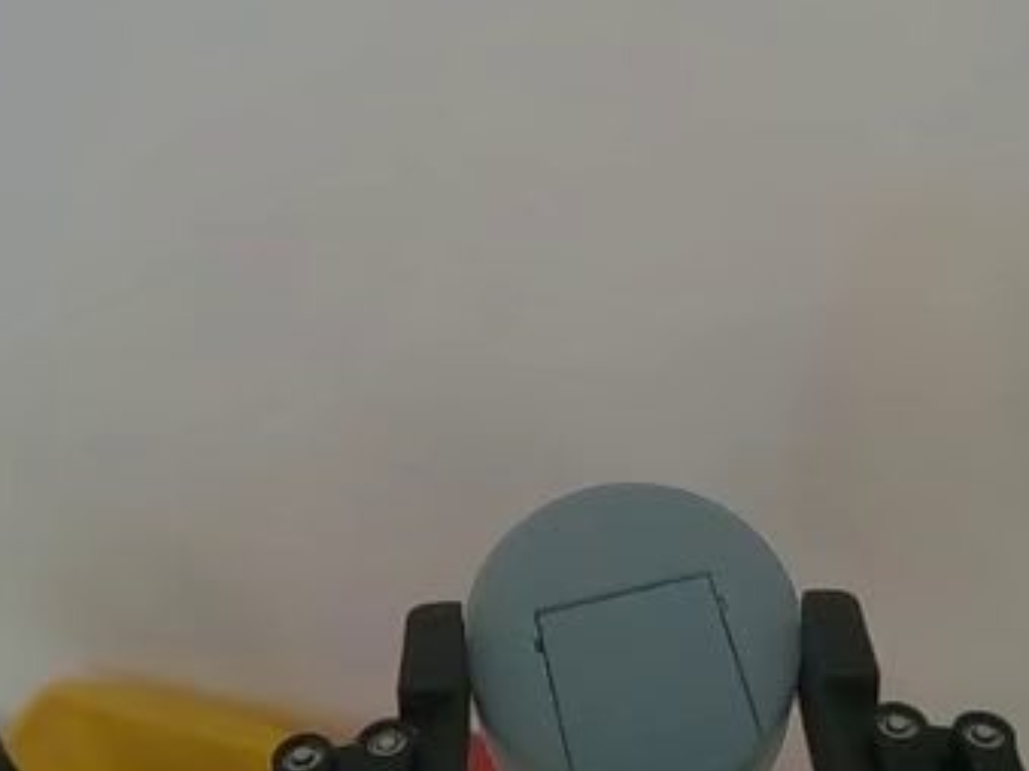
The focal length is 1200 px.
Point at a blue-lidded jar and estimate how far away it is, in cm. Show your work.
Location: (632, 614)
Edge pixels: (475, 687), (793, 687)
Apparent size = 793 − 475 = 318 px
Physical size ≈ 4.3 cm
Distance from the camera = focal length × physical size ÷ apparent size = 1200 × 4.3 ÷ 318 = 16.2 cm
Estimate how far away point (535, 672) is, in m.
0.163
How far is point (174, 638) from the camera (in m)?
0.524
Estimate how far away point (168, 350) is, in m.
0.396
